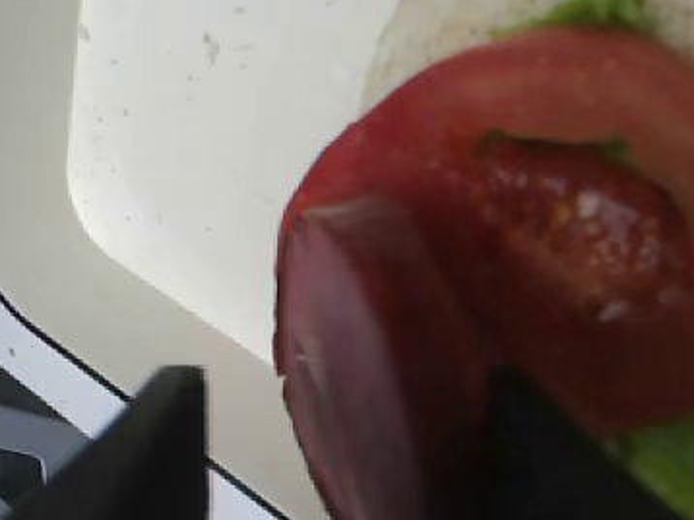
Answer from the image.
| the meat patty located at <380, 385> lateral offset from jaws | 4 millimeters right. |
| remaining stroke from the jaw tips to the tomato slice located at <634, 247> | 15 millimeters. |
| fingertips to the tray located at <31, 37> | 69 millimeters left, 26 millimeters up, 109 millimeters forward. |
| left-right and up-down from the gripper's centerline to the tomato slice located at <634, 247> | 39 millimeters right, 20 millimeters up. |
